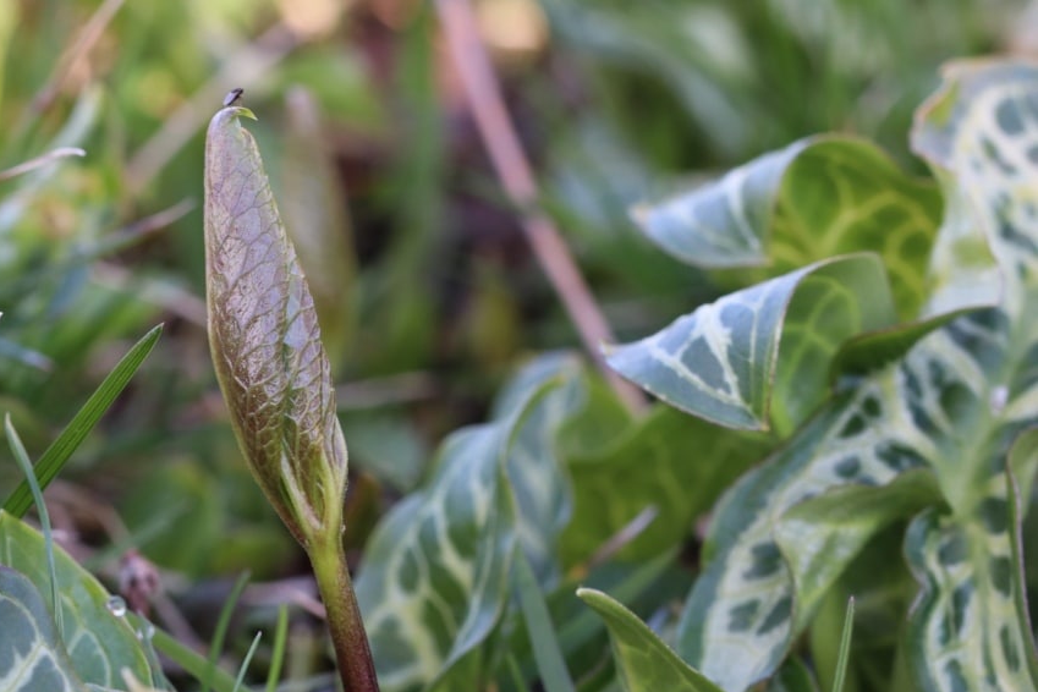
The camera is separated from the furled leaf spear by 0.310 m.
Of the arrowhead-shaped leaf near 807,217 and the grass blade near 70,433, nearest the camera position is the grass blade.
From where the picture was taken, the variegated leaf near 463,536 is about 0.396 m away.
